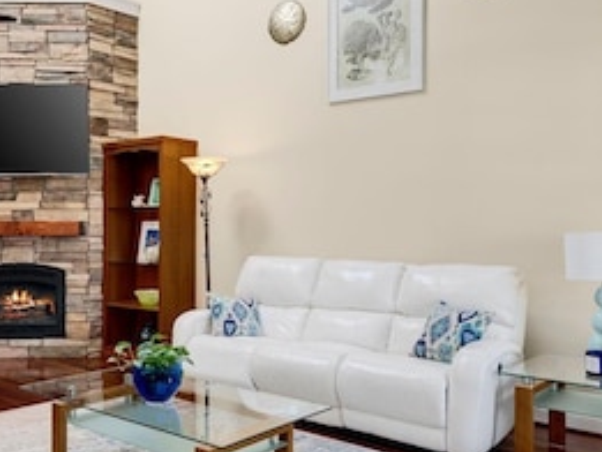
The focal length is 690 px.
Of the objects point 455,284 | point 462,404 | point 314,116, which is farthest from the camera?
point 314,116

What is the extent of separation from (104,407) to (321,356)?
1349 mm

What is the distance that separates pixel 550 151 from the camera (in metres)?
4.44

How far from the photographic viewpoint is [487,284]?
14.0 ft

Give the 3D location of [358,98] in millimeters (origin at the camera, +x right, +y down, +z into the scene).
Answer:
(381, -928, 5122)

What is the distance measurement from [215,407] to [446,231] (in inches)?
86.6

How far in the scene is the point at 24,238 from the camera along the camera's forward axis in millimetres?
5991

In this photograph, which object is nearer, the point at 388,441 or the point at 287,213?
the point at 388,441

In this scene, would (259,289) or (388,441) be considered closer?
(388,441)

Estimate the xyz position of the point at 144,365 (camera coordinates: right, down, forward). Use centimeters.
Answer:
(-74, 65, 310)

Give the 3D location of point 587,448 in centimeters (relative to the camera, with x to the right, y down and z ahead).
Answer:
(151, 121, 408)

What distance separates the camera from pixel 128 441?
2.87 m

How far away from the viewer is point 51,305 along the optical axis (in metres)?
6.07

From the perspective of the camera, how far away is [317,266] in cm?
495

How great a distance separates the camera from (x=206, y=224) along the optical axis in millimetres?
5657

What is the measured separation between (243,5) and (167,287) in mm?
2443

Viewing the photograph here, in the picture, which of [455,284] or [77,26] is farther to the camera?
[77,26]

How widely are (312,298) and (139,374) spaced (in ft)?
6.33

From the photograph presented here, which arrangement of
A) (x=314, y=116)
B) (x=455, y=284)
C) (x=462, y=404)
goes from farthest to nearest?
(x=314, y=116)
(x=455, y=284)
(x=462, y=404)

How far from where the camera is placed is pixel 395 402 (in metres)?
3.76

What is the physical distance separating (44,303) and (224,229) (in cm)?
185

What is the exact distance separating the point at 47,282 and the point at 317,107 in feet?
9.58

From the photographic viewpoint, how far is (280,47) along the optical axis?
18.1ft
